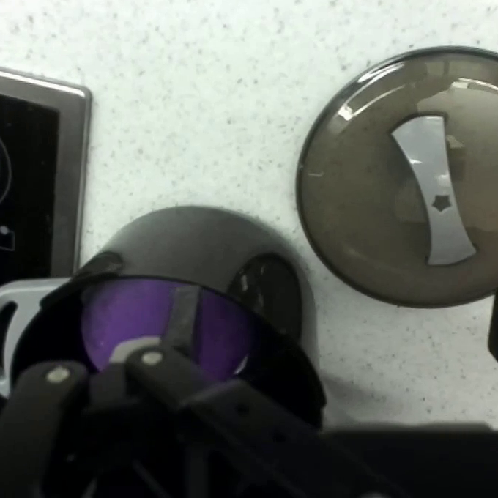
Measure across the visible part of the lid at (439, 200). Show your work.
Actual span ≈ 10.8 cm
Opposite edges: (439, 48), (439, 305)
Span in the image = 305 - 48 = 257 px
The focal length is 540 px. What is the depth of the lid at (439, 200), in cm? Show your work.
Depth = focal length * actual span / span in the image = 540 * 10.8 / 257 = 22.7 cm
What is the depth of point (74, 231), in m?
0.253
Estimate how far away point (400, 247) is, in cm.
23.1
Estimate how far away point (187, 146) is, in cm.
23.4
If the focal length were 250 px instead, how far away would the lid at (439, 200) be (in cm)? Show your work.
Depth = focal length * actual span / span in the image = 250 * 10.8 / 257 = 10.5 cm
